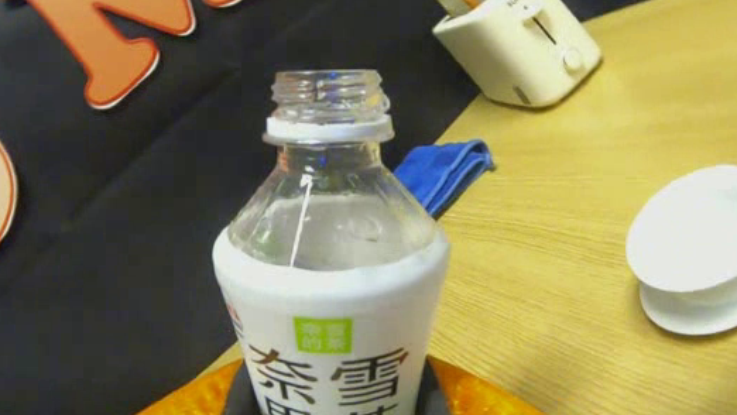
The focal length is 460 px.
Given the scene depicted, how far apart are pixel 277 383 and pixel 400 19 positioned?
27.43 inches

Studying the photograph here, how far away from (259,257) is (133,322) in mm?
607

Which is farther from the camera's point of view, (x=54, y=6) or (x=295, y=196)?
(x=54, y=6)

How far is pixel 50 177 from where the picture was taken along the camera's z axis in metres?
0.508

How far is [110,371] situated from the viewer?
1.876 feet

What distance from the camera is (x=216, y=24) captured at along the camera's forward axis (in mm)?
565

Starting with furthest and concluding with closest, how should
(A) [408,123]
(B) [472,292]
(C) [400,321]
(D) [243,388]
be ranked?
1. (A) [408,123]
2. (B) [472,292]
3. (D) [243,388]
4. (C) [400,321]

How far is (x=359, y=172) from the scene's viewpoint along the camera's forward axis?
4.09 inches

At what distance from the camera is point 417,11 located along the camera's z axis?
2.250ft

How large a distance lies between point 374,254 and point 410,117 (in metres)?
0.639

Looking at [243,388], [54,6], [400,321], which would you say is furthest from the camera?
[54,6]

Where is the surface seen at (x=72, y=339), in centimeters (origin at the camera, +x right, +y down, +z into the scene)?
(-43.2, 23.4, 54.3)

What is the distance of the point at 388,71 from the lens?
0.682m

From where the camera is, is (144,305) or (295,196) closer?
(295,196)

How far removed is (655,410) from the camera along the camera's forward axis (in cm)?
17.6

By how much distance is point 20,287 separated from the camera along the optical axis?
0.504 metres

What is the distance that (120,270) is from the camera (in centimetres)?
56.6

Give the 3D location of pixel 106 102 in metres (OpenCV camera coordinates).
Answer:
(-0.356, -0.158, 0.525)

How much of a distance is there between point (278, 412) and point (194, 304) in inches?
21.85

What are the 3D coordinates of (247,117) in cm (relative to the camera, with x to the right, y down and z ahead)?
(-16.9, -14.2, 60.7)

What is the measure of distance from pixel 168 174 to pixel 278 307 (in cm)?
54.8

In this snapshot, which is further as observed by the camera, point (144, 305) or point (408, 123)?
point (408, 123)

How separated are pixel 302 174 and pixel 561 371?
0.769ft
